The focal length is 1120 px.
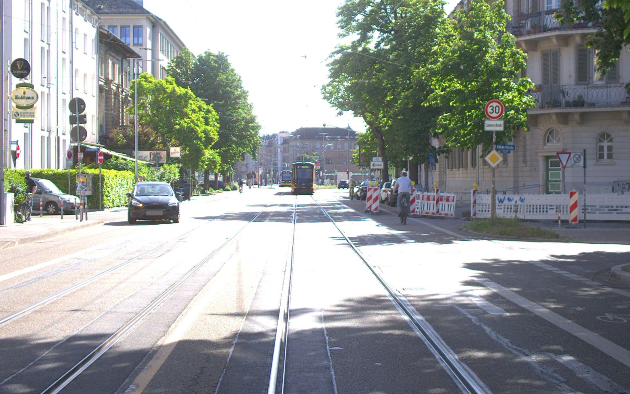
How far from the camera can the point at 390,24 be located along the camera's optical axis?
2285 inches

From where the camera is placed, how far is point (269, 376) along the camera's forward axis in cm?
896

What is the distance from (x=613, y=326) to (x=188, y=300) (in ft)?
17.4

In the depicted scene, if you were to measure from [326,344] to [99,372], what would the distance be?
95.4 inches

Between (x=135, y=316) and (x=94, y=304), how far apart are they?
1270 millimetres

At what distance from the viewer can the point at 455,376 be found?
889cm

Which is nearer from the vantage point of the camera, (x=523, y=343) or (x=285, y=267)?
(x=523, y=343)

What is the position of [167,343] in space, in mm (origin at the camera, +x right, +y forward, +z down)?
(-1349, 10452, 1393)

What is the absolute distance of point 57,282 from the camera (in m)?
16.8

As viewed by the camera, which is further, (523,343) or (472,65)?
(472,65)

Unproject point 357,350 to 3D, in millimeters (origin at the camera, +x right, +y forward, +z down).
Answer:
(410, 10226, 1418)

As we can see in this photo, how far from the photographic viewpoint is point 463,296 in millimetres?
14965

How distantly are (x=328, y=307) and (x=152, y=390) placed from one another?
18.0 feet

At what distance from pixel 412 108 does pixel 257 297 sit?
40201 mm

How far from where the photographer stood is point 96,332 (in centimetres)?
1145

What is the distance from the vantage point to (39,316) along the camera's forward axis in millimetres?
12622

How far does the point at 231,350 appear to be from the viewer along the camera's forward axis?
10.2 m

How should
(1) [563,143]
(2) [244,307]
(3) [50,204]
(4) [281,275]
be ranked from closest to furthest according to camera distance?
(2) [244,307], (4) [281,275], (3) [50,204], (1) [563,143]

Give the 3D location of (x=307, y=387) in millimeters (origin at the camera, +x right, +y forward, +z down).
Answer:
(-36, 8339, 1431)

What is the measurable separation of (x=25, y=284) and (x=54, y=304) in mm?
2989

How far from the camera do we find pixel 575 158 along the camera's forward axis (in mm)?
45676

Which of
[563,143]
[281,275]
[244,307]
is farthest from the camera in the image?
[563,143]

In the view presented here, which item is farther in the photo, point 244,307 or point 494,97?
point 494,97
